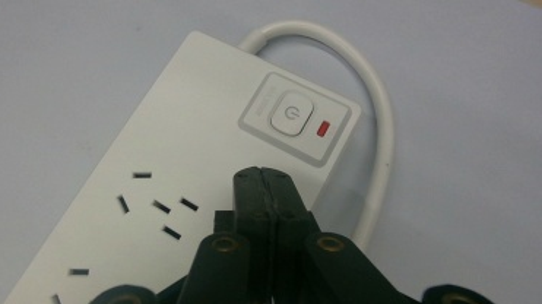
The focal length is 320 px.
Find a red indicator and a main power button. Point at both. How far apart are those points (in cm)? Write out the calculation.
Red indicator: at (323, 127), depth ≈ 12.7 cm
Main power button: at (292, 110), depth ≈ 12.9 cm
Offset in the image plane ≈ 1.4 cm
Depth offset = 12.9 - 12.7 = 0.2 cm
Straight-line distance = sqrt(offset in the image plane^2 + depth offset^2) = sqrt(1.4^2 + 0.2^2) = 1.4 cm
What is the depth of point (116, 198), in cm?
13.0
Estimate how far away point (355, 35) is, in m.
0.17
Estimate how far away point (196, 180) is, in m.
0.13
